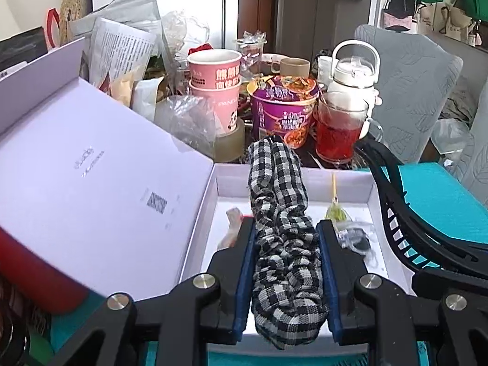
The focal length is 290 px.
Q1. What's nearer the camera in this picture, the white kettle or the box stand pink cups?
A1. The box stand pink cups.

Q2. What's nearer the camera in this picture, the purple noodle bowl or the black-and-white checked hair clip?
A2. The black-and-white checked hair clip.

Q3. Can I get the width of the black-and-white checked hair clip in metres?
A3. 0.024 metres.

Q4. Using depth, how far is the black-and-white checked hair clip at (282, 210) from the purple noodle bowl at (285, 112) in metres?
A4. 0.377 metres.

